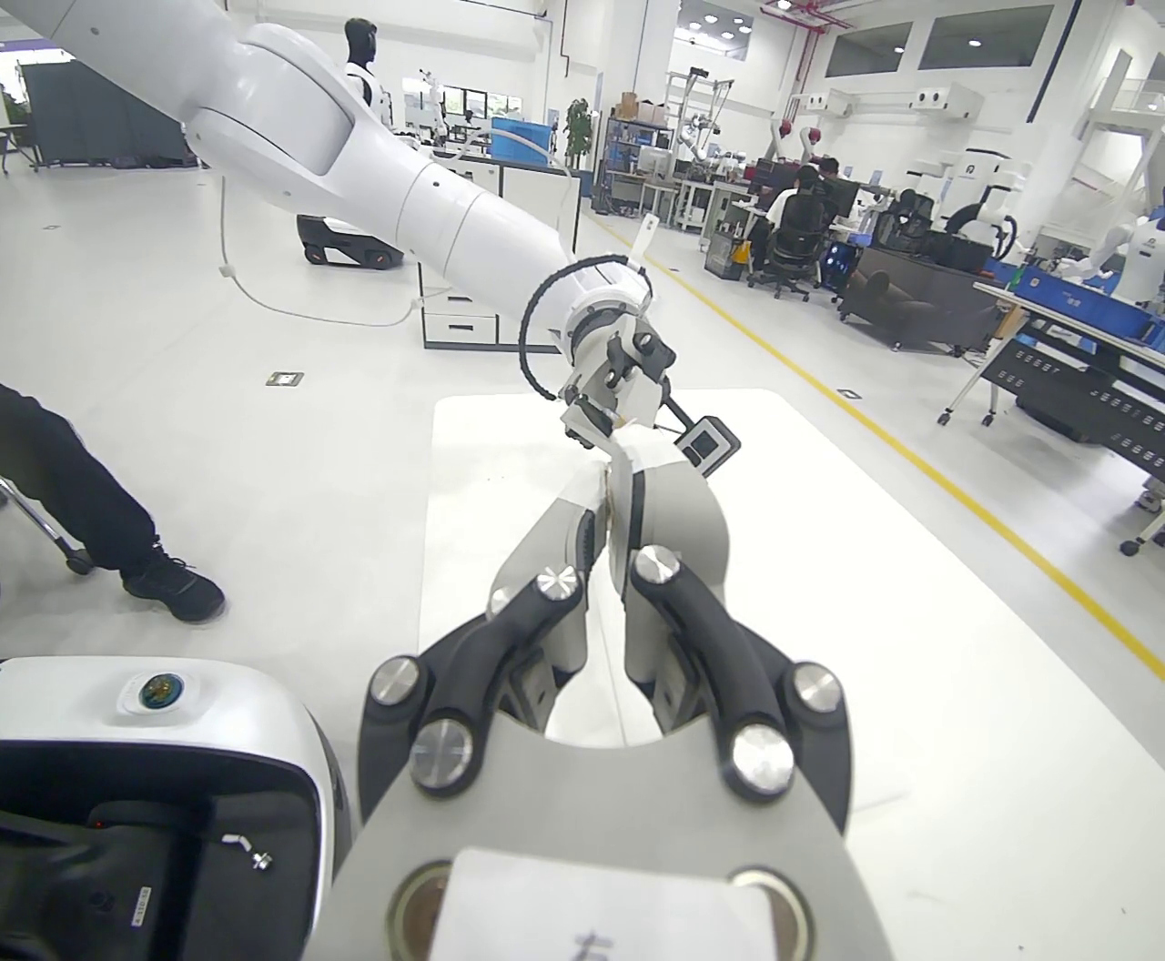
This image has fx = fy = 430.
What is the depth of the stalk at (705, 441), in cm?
33.1
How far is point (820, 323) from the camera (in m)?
3.99
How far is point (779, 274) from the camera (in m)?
4.62
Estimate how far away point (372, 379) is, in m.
2.14
